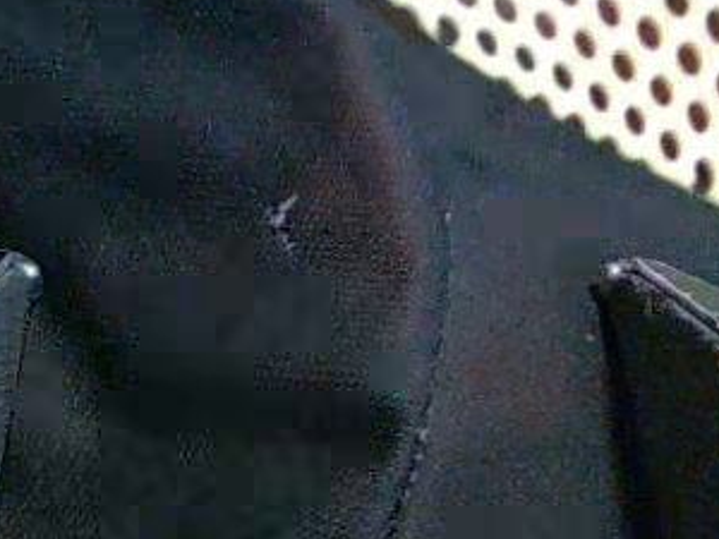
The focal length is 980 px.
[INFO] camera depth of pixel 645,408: 10.2 centimeters
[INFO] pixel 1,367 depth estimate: 9.2 centimeters
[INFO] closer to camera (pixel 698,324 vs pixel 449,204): pixel 698,324
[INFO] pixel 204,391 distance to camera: 9.7 centimeters
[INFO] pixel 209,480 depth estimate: 9.3 centimeters
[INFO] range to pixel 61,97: 9.7 centimeters
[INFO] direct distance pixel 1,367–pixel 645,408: 6.3 centimeters
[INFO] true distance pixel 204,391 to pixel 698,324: 4.6 centimeters
